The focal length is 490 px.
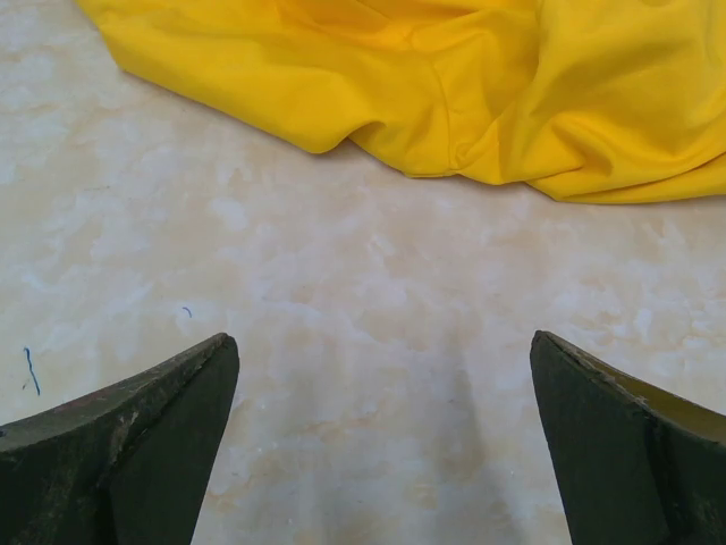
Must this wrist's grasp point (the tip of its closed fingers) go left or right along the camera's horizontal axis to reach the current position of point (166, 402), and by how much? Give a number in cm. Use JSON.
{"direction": "left", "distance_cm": 4.7}

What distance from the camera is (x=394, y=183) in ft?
0.878

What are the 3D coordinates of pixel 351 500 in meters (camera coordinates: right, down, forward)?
(-0.004, 0.087, 0.186)

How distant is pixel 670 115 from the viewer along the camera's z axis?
0.746ft

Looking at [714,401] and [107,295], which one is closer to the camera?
[714,401]

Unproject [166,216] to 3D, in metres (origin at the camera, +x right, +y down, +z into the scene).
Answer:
(-0.100, -0.029, 0.258)

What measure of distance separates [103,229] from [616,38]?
25.8 cm

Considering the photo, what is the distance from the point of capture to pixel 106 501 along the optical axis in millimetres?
83

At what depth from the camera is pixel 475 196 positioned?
0.859 ft

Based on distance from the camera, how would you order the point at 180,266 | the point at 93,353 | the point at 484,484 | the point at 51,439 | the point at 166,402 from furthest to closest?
the point at 180,266, the point at 93,353, the point at 484,484, the point at 166,402, the point at 51,439

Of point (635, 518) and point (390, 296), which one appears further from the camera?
point (390, 296)

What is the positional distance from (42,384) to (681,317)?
0.941 ft

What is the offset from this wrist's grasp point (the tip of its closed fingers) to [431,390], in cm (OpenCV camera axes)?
(2.3, 2.9, 5.9)

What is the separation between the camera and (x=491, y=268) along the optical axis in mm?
238

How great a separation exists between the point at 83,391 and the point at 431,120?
0.669 feet

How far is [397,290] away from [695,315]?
14.4cm

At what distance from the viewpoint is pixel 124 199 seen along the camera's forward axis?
0.868 feet

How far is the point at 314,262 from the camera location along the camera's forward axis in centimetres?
24.2

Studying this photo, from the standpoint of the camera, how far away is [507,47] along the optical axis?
0.894 ft

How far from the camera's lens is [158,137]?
287mm

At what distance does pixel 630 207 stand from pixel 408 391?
16.0 centimetres

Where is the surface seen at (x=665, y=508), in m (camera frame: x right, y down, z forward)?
(0.048, 0.038, 0.074)

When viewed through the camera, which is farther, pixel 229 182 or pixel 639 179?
pixel 229 182

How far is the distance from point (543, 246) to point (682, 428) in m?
0.178

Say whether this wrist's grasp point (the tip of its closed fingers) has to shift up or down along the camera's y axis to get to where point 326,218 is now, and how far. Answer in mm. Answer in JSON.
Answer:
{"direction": "up", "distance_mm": 49}

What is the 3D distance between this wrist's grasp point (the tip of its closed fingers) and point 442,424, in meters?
0.071

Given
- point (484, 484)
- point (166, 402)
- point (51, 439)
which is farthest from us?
point (484, 484)
